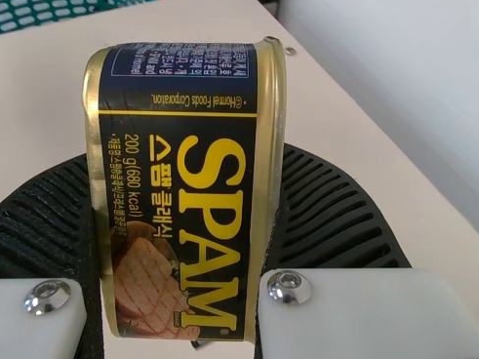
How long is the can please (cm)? The length of the can is about 7.8 centimeters.
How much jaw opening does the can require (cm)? The true width of the can is 4.5 centimeters.
